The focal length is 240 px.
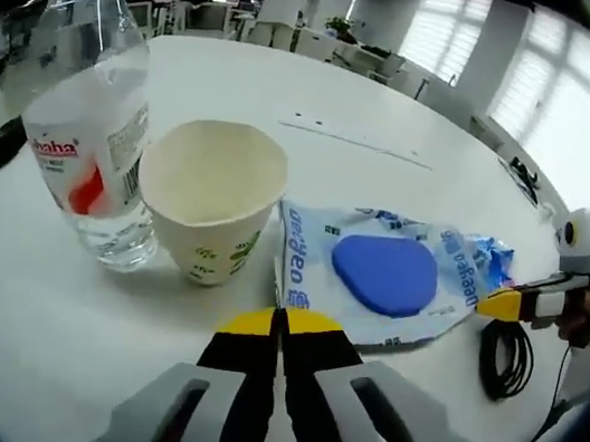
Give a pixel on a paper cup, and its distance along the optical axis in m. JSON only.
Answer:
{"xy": [213, 200], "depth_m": 0.137}

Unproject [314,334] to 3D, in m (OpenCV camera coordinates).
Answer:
(0.008, 0.046, 0.089)

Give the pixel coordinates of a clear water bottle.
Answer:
(93, 127)

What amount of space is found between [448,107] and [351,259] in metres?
1.74

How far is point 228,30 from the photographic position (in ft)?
4.94

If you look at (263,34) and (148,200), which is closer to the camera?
(148,200)

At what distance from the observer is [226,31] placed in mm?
1501

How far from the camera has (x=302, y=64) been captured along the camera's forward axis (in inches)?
23.59

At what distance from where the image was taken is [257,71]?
43.6 cm

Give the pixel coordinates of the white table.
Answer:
(26, 317)

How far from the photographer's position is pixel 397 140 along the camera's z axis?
1.331 feet

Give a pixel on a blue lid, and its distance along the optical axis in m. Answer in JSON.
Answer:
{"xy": [389, 272], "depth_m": 0.178}

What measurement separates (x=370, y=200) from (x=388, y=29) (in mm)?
5327

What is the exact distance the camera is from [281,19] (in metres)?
1.75

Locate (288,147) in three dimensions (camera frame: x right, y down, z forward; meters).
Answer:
(-0.007, -0.086, 0.270)

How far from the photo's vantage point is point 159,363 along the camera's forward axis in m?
0.10

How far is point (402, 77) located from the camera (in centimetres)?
238.1

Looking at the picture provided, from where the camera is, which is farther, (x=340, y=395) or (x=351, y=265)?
(x=351, y=265)

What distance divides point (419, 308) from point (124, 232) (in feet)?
0.69

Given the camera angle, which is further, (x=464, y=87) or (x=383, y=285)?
(x=464, y=87)

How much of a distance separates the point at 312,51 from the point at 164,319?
312.9 centimetres
